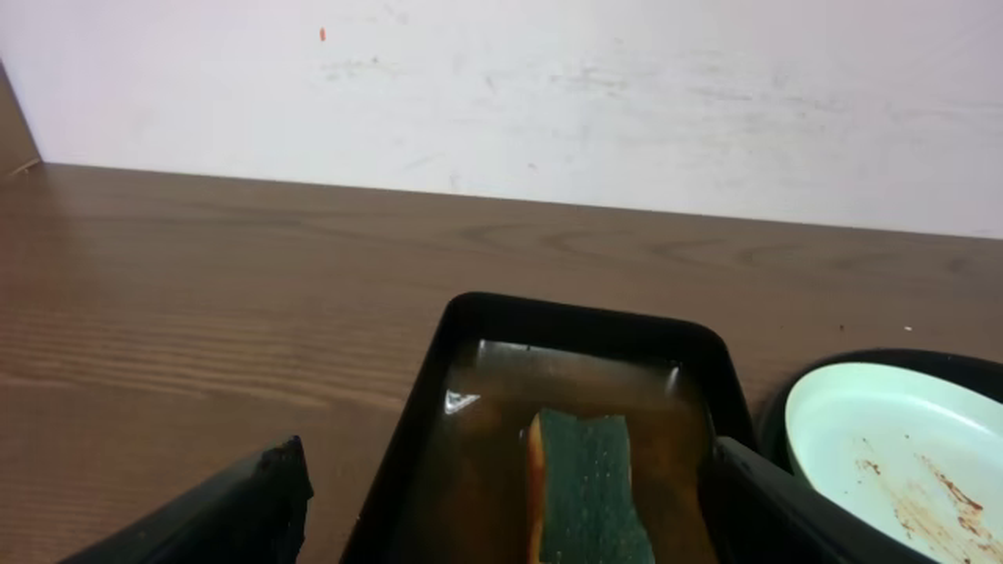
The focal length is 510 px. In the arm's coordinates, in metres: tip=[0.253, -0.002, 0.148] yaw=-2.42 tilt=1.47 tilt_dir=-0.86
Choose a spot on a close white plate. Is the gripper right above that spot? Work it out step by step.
Close white plate: at (894, 431)
Spot straight below the gripper: below the image
Offset right in the image ≈ 0.263 m
Offset up in the image ≈ 0.161 m
Image right, in the arm's axes = (cos(yaw), sin(yaw)) = (cos(-2.42), sin(-2.42)) = (-0.751, -0.661)
Image up, in the arm's axes = (-sin(yaw), cos(yaw)) = (0.661, -0.751)
Move = offset right · image right + offset up · image up = 0.263 · (-0.751, -0.661) + 0.161 · (0.661, -0.751) = (-0.091, -0.295) m
Goal = tip + move = (0.253, -0.002) + (-0.091, -0.295) = (0.162, -0.297) m
Distance to move = √((-0.091)² + (-0.295)²) = 0.309 m
Lined up (within 0.02 m)? 0.309 ≥ 0.02, so no
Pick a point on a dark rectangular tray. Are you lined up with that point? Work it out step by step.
Dark rectangular tray: at (601, 334)
Spot straight below the gripper: below the image
Offset right in the image ≈ 0.080 m
Offset up in the image ≈ 0.225 m
Image right, in the arm's axes = (cos(yaw), sin(yaw)) = (cos(-2.42), sin(-2.42)) = (-0.751, -0.661)
Image up, in the arm's axes = (-sin(yaw), cos(yaw)) = (0.661, -0.751)
Move = offset right · image right + offset up · image up = 0.080 · (-0.751, -0.661) + 0.225 · (0.661, -0.751) = (0.089, -0.222) m
Goal = tip + move = (0.253, -0.002) + (0.089, -0.222) = (0.342, -0.224) m
Distance to move = √(0.089² + (-0.222)²) = 0.239 m
Lined up (within 0.02 m)? 0.239 ≥ 0.02, so no
